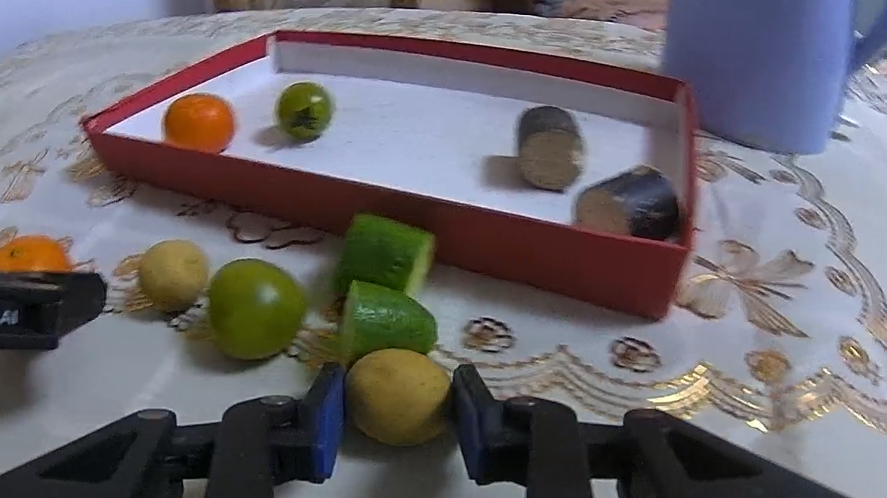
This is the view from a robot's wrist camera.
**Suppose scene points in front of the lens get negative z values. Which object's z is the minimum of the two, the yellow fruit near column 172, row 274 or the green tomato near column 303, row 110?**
The green tomato.

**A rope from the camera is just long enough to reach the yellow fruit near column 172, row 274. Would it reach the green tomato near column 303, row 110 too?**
No.

